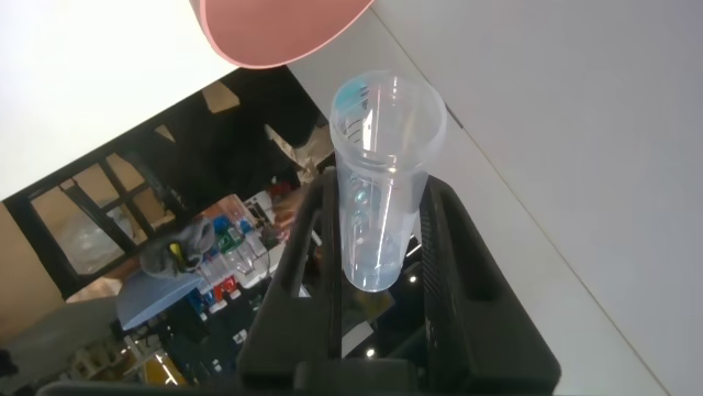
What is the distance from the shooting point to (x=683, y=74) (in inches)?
8.12

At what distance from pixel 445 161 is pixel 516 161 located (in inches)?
4.32

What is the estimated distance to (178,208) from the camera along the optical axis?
815 mm

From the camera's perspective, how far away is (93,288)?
784 millimetres

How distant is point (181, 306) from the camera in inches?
49.27

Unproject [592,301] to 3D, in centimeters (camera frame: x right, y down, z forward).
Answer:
(26.4, 10.8, 38.2)

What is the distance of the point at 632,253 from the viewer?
313mm

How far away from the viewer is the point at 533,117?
1.031 ft

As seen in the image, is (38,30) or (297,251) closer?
(297,251)

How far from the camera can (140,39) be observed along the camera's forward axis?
0.26 metres

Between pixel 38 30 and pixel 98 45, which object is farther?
pixel 98 45

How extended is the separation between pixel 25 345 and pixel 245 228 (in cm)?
149.9

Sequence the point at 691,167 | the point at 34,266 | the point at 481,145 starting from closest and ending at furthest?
the point at 691,167 < the point at 481,145 < the point at 34,266

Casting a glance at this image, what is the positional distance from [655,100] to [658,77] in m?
0.02

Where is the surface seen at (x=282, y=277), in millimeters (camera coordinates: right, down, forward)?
(-16, 18, 87)

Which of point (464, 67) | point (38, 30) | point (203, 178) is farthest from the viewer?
point (203, 178)

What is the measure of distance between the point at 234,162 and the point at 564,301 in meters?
0.70

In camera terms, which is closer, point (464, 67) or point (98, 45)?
point (98, 45)

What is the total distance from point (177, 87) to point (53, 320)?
1.80 m

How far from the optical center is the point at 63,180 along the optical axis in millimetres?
749

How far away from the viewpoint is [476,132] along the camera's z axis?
390mm

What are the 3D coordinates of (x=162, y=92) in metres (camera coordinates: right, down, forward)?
(-0.172, -0.100, 0.326)

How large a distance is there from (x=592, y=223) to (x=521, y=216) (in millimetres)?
80
